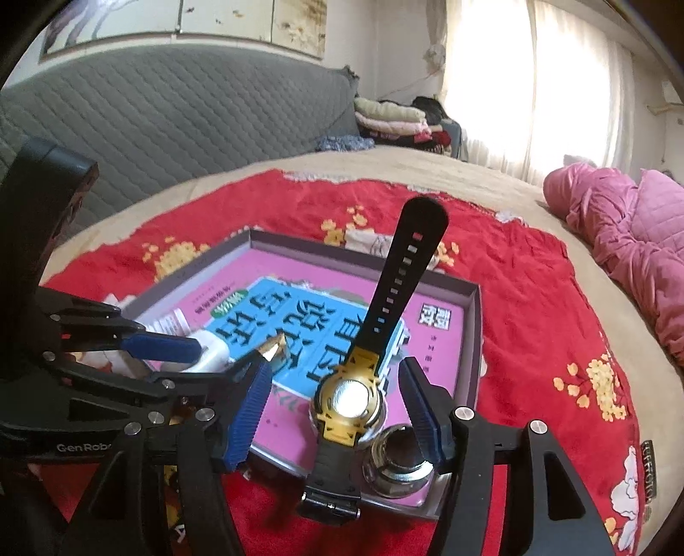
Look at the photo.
**Question:** Please verify whether the lens is less than 5 centimetres from the round metal fitting located at (395,466). Reply YES or NO.
**Answer:** NO

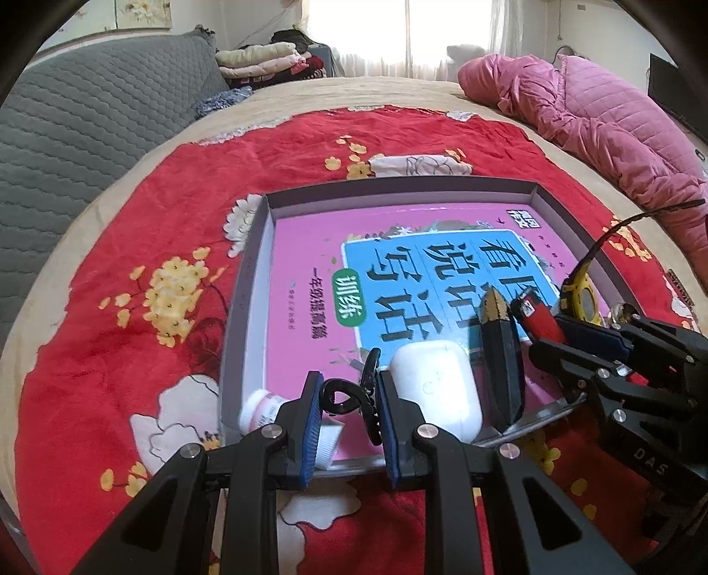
**Question:** Please verify whether the lens is less than 38 centimetres from the book located at (301,266). Reply YES or NO.
**Answer:** YES

